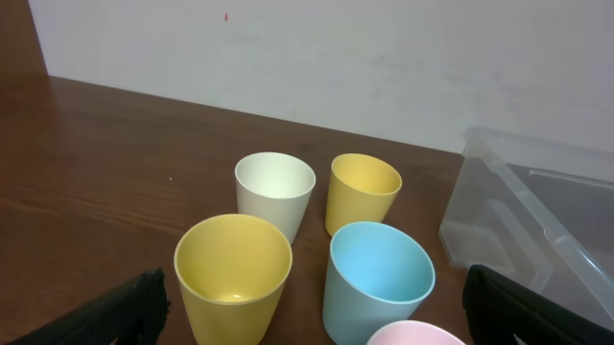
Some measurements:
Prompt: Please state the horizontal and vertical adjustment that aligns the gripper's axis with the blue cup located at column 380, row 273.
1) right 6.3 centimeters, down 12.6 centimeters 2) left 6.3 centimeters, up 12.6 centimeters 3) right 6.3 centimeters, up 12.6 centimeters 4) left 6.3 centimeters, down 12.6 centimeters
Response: 1) right 6.3 centimeters, down 12.6 centimeters

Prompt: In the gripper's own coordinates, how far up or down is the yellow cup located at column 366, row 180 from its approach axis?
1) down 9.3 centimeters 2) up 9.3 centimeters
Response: 1) down 9.3 centimeters

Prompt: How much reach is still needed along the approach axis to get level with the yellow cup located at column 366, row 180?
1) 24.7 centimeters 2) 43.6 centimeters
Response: 1) 24.7 centimeters

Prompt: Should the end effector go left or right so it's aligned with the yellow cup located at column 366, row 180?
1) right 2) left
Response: 1) right

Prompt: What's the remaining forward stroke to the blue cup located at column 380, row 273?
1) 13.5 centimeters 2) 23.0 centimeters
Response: 1) 13.5 centimeters

